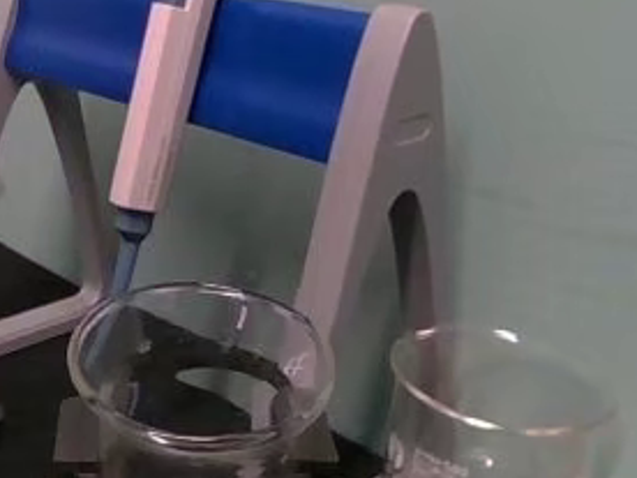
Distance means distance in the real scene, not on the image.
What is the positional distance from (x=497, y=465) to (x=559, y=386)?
6.5 cm

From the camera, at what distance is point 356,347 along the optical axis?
0.56 metres

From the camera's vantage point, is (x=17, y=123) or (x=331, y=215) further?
(x=17, y=123)

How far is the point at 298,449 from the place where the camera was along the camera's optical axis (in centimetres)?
15.7

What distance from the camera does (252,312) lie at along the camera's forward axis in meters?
0.17

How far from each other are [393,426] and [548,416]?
0.07m

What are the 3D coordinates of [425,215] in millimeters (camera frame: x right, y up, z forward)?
(48, 11, 433)

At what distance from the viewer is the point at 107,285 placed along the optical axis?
2.253 feet

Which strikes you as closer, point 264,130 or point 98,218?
point 264,130

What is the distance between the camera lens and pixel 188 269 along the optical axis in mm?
642

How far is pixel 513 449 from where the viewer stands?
0.39m

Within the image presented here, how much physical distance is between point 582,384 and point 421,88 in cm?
15.0

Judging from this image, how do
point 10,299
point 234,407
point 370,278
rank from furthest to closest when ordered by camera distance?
1. point 10,299
2. point 370,278
3. point 234,407

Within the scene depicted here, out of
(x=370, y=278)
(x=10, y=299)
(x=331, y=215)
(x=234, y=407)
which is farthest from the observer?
(x=10, y=299)

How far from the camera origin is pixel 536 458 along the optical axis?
0.40m

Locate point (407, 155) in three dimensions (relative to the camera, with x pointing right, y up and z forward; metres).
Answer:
(0.037, 0.036, 0.404)

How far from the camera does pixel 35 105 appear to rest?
0.72 m

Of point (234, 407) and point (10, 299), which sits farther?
point (10, 299)

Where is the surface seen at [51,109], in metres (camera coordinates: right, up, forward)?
(-0.178, 0.086, 0.588)

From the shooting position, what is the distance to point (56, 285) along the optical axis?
0.73m

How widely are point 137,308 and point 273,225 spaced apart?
413 mm

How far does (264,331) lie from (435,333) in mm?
300

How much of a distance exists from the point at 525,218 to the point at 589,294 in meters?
0.05
